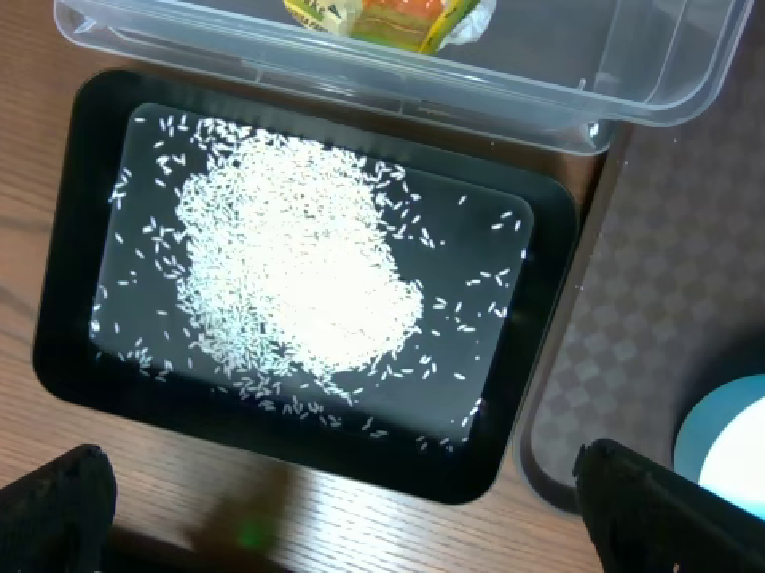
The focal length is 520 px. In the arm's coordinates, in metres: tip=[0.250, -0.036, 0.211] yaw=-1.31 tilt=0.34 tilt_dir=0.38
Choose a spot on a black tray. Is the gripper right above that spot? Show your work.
Black tray: at (443, 475)
Spot straight below the gripper: (352, 298)
Error right in the image: about 0.057 m
Error up in the image: about -0.106 m
Image right, in the arm's axes = (cos(yaw), sin(yaw)) = (cos(-1.31), sin(-1.31)) = (0.258, -0.966)
Image up, in the arm's axes = (-sin(yaw), cos(yaw)) = (0.966, 0.258)
Move = error right * image right + error up * image up = 0.057 * (0.258, -0.966) + (-0.106) * (0.966, 0.258) = (-0.088, -0.082) m
New position = tip + move = (0.250, -0.036) + (-0.088, -0.082) = (0.162, -0.118) m
Length of the move = sqrt((-0.088)^2 + (-0.082)^2) = 0.120 m
Lined up (within 0.02 m)? 0.120 >= 0.02, so no
